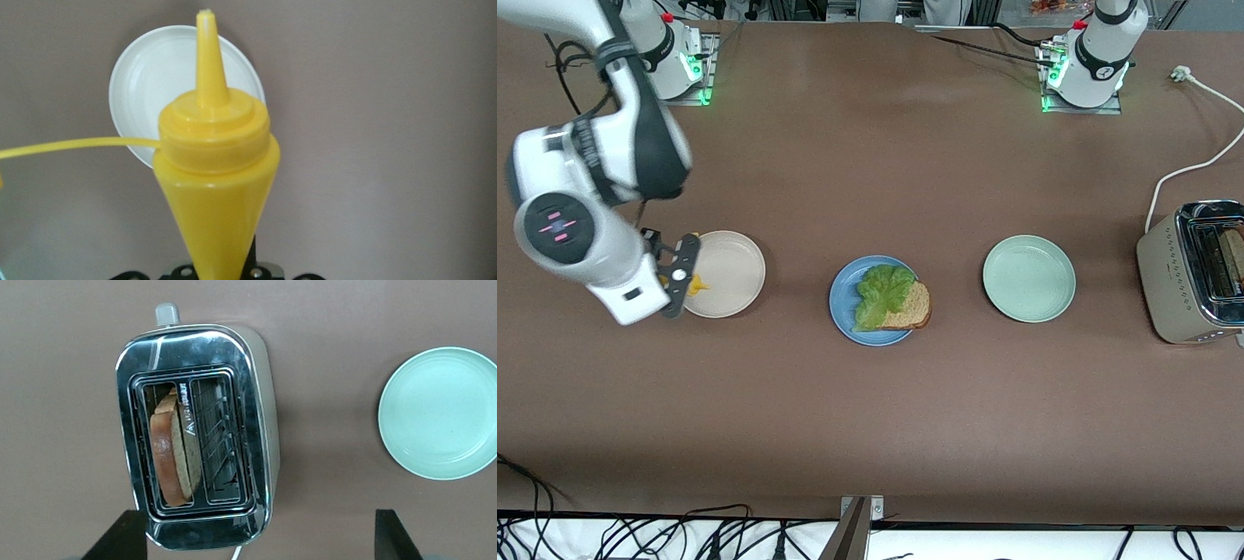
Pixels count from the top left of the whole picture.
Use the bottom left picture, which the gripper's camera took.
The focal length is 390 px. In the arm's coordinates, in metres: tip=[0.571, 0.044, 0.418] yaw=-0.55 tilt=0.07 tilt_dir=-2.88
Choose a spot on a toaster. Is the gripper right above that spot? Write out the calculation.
Toaster: at (198, 431)
Spot straight below the gripper: (293, 372)
Offset right in the picture ≈ -0.099 m
Offset up in the picture ≈ -0.040 m
Picture right, in the arm's axes = (cos(yaw), sin(yaw)) = (cos(-0.55), sin(-0.55)) = (0.853, -0.523)
Picture up, in the arm's axes = (-sin(yaw), cos(yaw)) = (0.523, 0.853)
Move = offset right × picture right + offset up × picture up = -0.099 × (0.853, -0.523) + (-0.040) × (0.523, 0.853) = (-0.105, 0.018) m
New position = tip + move = (0.571, 0.044) + (-0.105, 0.018) = (0.466, 0.062) m
Length of the move = √((-0.105)² + 0.018²) = 0.107 m
Lined up (within 0.02 m)? 0.107 ≥ 0.02, so no
